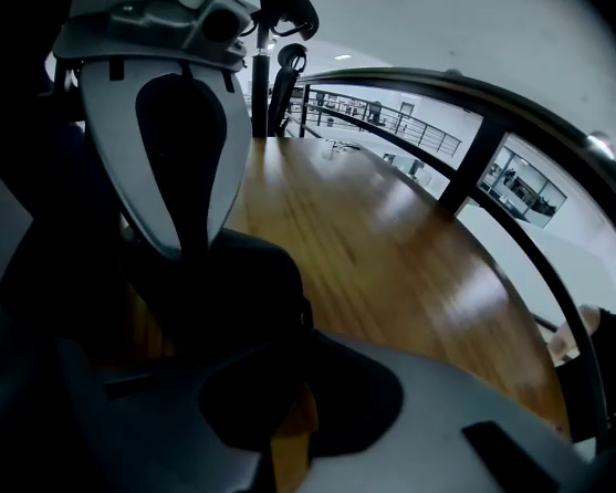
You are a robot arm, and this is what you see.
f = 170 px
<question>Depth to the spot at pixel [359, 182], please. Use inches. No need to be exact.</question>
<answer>about 12 inches</answer>
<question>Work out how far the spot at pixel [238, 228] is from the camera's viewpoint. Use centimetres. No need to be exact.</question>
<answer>about 18 centimetres</answer>
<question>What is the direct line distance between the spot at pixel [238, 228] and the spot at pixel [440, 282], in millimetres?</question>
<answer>about 242 millimetres</answer>
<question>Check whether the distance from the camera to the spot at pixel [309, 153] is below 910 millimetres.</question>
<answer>yes</answer>
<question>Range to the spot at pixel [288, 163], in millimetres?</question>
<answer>about 314 millimetres</answer>
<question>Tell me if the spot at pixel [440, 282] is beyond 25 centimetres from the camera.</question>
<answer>no</answer>
